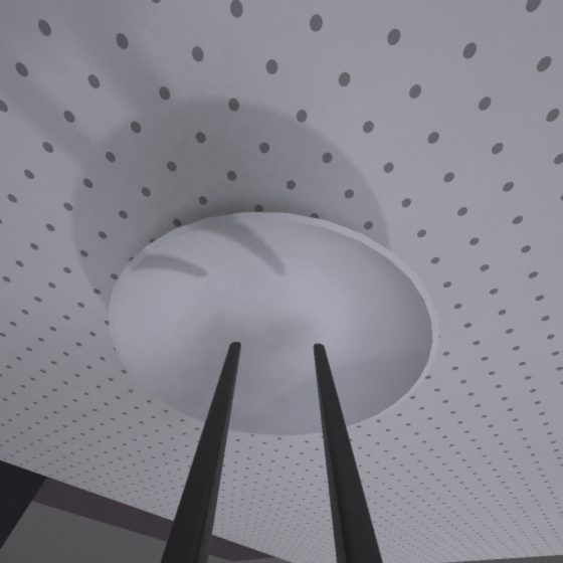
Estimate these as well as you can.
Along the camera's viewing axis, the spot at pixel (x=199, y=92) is 0.11 meters out.
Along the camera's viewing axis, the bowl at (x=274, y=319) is 0.18 meters out.
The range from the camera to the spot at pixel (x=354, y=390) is 0.19 meters.
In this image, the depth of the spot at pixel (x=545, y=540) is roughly 0.44 meters.
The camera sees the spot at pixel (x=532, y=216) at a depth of 0.13 meters.
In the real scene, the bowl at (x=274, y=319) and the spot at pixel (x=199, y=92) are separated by 0.13 meters, point to point.
